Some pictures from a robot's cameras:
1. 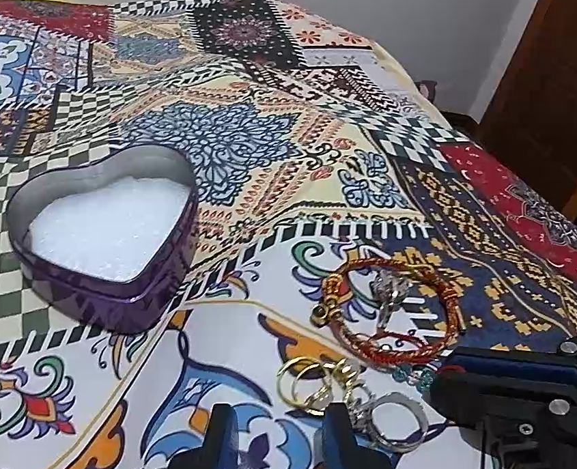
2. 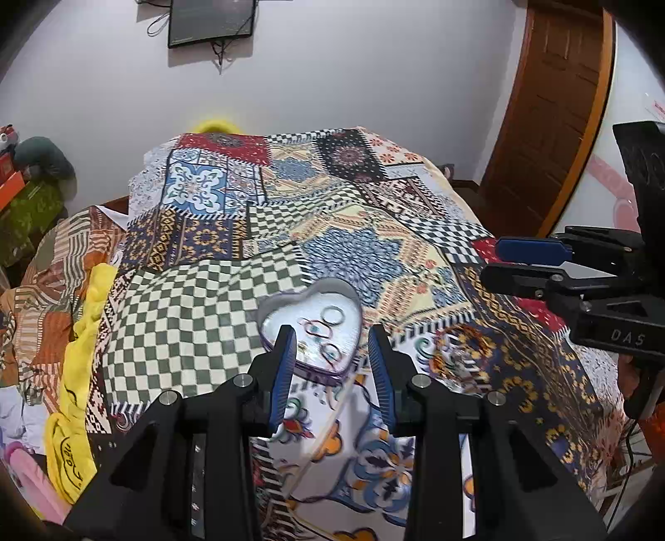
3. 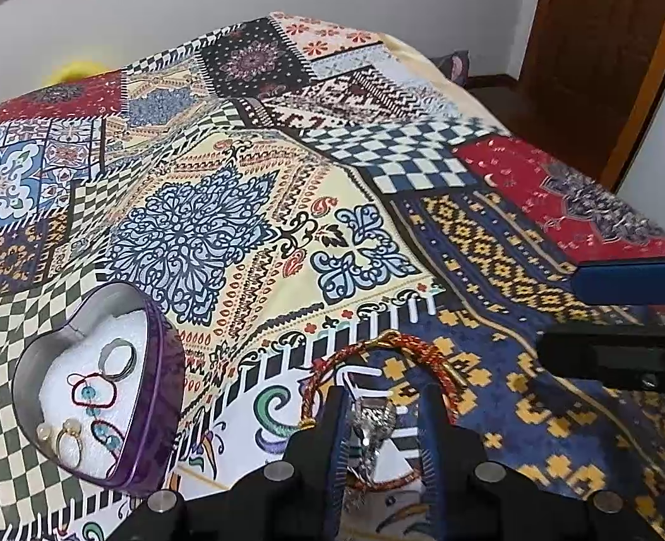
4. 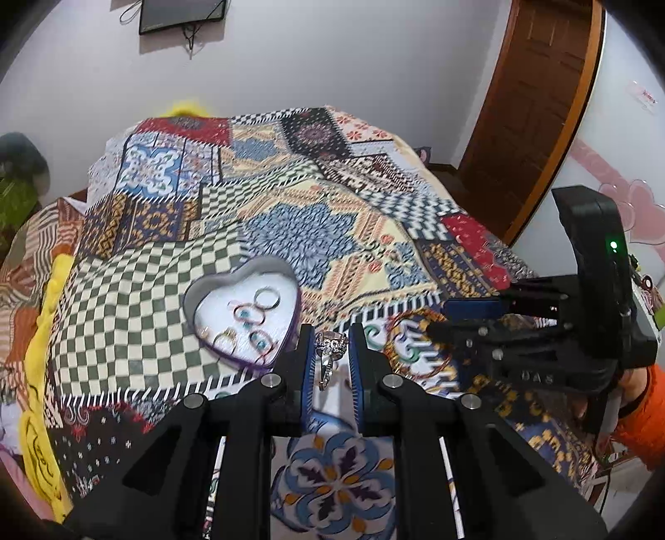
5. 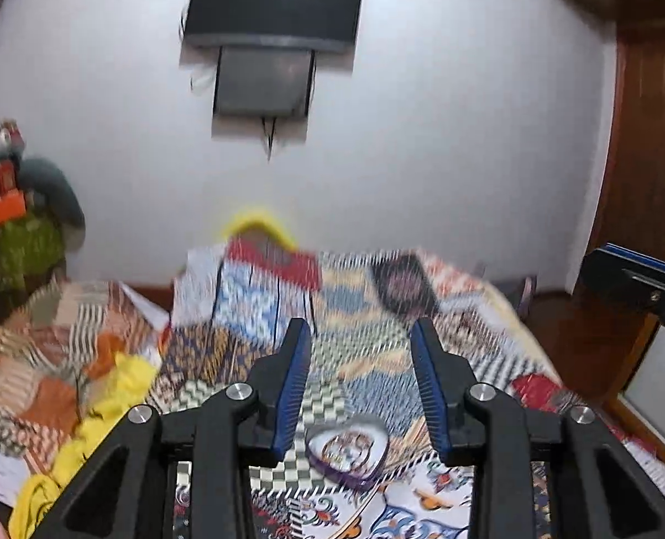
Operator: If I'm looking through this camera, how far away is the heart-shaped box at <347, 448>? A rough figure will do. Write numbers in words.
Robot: Thirty-six centimetres.
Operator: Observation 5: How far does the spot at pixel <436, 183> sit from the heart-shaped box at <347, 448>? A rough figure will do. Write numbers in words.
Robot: One hundred forty-five centimetres.
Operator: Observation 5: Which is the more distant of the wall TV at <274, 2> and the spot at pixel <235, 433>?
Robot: The wall TV at <274, 2>.
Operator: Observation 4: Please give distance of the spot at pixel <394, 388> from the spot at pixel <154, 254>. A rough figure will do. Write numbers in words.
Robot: Twenty-nine centimetres.
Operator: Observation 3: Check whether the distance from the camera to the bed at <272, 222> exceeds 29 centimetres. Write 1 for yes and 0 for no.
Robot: 0
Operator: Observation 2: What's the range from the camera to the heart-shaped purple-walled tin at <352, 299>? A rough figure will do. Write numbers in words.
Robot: Twenty-five centimetres.
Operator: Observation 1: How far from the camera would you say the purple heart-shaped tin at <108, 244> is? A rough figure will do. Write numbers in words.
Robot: Eighteen centimetres.
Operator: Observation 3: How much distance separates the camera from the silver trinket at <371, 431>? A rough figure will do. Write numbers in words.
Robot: Thirteen centimetres.
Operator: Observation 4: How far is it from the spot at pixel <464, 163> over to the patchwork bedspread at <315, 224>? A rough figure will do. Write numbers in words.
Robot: Two hundred ten centimetres.
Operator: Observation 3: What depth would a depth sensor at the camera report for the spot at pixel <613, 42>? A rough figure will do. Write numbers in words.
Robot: One hundred fourteen centimetres.
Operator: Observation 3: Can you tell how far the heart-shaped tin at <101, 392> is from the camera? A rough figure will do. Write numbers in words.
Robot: Fifteen centimetres.
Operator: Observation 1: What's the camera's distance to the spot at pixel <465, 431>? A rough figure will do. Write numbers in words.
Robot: Thirteen centimetres.
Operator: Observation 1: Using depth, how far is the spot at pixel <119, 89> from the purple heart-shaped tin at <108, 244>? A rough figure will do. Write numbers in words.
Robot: Thirty-three centimetres.
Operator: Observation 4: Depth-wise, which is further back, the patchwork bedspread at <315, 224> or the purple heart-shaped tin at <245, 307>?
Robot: The patchwork bedspread.
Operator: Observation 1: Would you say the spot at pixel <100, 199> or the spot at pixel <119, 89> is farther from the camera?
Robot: The spot at pixel <119, 89>.
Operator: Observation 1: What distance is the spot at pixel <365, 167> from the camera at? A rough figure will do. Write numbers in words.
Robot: Twenty-six centimetres.
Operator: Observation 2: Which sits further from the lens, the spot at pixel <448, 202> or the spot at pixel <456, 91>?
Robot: The spot at pixel <456, 91>.
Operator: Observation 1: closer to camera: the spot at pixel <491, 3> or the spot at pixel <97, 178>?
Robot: The spot at pixel <97, 178>.
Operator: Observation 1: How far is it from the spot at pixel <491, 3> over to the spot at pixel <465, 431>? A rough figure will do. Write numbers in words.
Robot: Two hundred fourteen centimetres.
